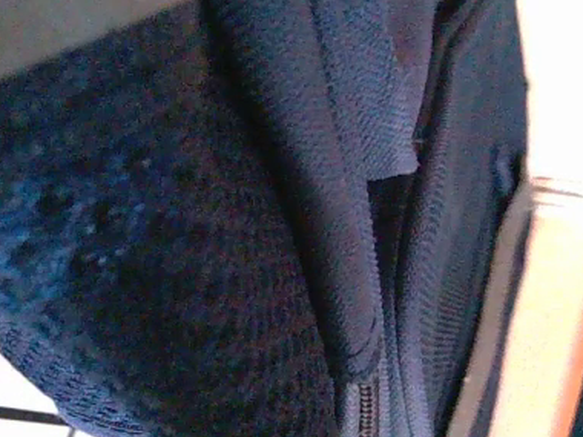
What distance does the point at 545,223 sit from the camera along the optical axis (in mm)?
826

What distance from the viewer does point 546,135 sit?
72.5cm

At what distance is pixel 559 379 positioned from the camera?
743 mm

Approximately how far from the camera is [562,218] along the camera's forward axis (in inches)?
32.22

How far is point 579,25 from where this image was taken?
0.543 metres

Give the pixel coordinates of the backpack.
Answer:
(238, 276)

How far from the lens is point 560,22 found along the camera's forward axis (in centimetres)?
54.6

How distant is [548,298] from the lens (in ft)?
2.576

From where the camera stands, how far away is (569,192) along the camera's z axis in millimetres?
807
